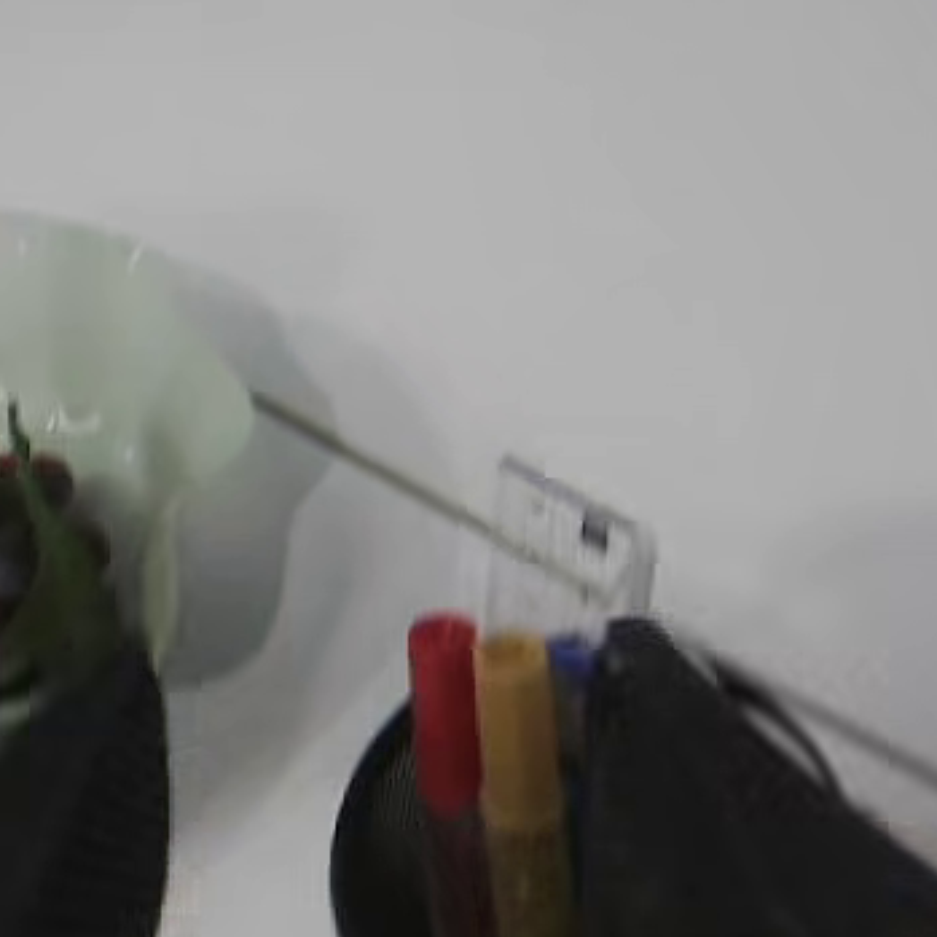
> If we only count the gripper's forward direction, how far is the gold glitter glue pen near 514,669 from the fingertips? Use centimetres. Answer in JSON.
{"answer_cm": 6.0}
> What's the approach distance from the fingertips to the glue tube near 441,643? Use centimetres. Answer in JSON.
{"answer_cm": 7.6}
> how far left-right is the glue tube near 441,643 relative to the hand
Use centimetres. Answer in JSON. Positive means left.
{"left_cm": -1.3}
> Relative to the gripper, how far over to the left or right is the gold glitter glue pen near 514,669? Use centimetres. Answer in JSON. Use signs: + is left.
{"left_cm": -2.3}
